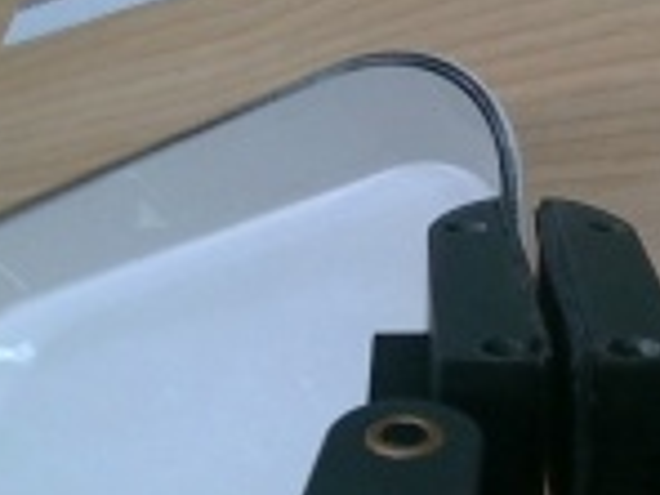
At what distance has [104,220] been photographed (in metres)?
0.198

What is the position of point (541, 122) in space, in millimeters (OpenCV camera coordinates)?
(40, -23, 178)

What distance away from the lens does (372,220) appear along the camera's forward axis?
6.83 inches

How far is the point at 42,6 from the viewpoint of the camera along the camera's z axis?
321mm

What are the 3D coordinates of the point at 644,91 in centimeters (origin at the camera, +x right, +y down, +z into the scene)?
(5.6, -2.8, 16.8)

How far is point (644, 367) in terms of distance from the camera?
0.071 meters

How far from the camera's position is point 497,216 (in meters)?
0.101

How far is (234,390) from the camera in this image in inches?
6.70

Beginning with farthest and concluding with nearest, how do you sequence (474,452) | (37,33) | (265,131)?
(37,33), (265,131), (474,452)

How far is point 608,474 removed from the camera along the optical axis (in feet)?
0.241

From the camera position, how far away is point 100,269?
0.204 m

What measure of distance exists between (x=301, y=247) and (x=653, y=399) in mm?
112

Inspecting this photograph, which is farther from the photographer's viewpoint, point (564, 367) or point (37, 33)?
point (37, 33)

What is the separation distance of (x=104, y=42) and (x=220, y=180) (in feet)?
0.392

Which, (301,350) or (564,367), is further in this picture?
(301,350)

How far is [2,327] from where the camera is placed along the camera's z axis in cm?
21.0

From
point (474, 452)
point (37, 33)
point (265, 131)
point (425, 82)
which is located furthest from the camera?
point (37, 33)

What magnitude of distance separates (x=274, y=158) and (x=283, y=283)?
2.4 centimetres

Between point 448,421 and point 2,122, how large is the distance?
257 mm

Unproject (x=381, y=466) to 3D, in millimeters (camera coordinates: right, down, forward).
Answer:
(4, 15, 66)

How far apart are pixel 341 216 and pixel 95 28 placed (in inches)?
5.81

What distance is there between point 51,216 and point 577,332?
0.144m

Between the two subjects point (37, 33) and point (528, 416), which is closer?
point (528, 416)
